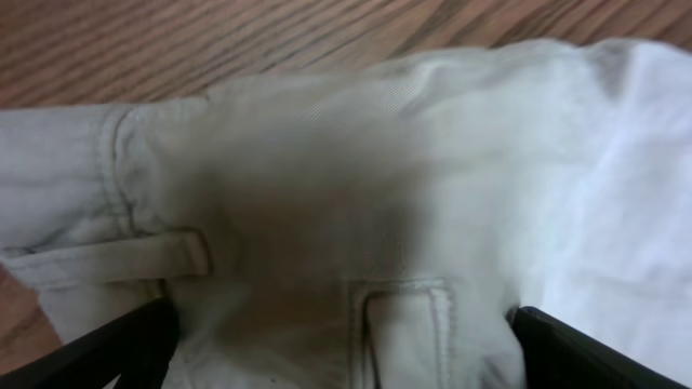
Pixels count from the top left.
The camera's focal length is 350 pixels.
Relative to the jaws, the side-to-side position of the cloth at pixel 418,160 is 24 mm to the right.
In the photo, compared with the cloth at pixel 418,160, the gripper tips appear lower.
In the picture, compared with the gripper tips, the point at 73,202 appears higher.
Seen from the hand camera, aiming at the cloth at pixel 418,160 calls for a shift up.
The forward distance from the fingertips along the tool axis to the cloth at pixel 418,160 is 36 mm.
